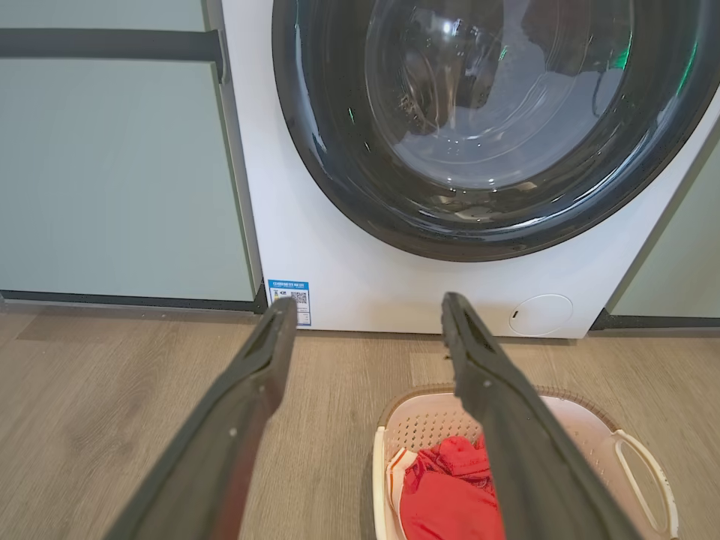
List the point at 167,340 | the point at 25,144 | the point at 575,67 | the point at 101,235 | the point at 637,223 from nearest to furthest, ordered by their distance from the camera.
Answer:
the point at 575,67, the point at 25,144, the point at 637,223, the point at 101,235, the point at 167,340

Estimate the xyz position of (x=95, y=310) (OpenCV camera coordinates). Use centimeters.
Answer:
(-53.7, 8.3, 76.6)

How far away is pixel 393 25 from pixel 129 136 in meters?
0.357

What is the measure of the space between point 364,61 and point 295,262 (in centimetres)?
30.9

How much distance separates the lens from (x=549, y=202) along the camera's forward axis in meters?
0.472

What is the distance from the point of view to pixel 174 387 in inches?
25.00

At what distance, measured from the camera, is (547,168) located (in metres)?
0.464

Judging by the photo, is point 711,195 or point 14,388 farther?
point 14,388

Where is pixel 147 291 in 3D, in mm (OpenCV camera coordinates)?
(-374, 37, 665)

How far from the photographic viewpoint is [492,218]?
493 mm

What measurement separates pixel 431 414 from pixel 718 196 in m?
0.546

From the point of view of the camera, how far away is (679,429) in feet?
1.931

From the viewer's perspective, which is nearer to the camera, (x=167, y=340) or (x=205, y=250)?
(x=205, y=250)

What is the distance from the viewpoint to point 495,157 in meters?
0.484

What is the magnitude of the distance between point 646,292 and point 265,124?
70.3cm

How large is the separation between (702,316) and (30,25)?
114.7 cm

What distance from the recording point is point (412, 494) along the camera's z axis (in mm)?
449

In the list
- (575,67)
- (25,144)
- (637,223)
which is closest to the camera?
(575,67)

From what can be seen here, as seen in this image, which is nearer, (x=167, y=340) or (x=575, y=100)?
(x=575, y=100)

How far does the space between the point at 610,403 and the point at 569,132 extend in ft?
1.591

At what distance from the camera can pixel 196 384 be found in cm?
64.0

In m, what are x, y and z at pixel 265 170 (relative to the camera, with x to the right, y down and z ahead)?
(-0.126, -0.133, 0.492)

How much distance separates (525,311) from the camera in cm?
65.0
